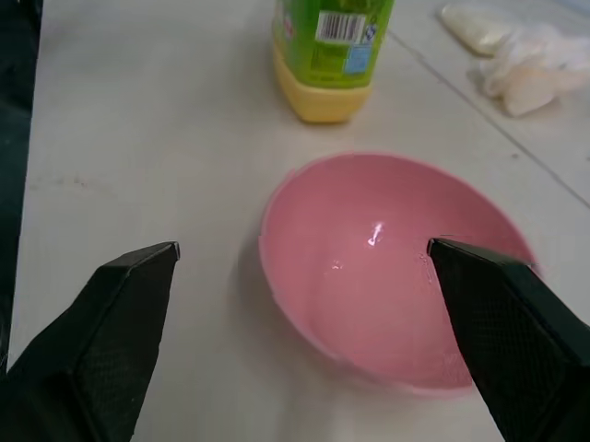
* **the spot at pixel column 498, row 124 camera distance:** 0.345 metres
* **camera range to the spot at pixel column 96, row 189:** 0.235 metres
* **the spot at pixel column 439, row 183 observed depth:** 0.211 metres
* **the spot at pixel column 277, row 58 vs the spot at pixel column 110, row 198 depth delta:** 0.068 metres
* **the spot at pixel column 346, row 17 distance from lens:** 0.237 metres
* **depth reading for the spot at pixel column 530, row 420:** 0.063 metres
